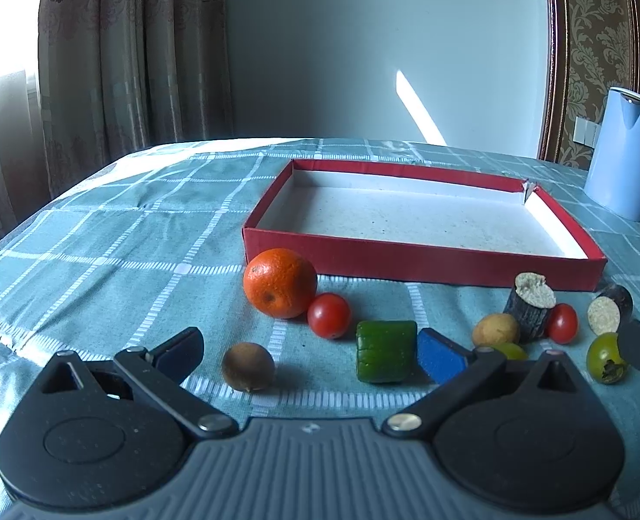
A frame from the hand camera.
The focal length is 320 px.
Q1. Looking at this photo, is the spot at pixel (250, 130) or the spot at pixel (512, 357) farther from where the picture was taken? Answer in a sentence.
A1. Between the spot at pixel (512, 357) and the spot at pixel (250, 130), the one that lies farther from the camera is the spot at pixel (250, 130).

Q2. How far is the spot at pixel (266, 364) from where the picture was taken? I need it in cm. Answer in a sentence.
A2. The depth at the spot at pixel (266, 364) is 14.8 cm.

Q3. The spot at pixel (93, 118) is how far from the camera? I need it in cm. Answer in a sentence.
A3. Measured from the camera, the spot at pixel (93, 118) is 66.2 cm away.

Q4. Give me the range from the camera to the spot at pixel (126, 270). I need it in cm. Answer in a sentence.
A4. The spot at pixel (126, 270) has a depth from the camera of 23.7 cm.

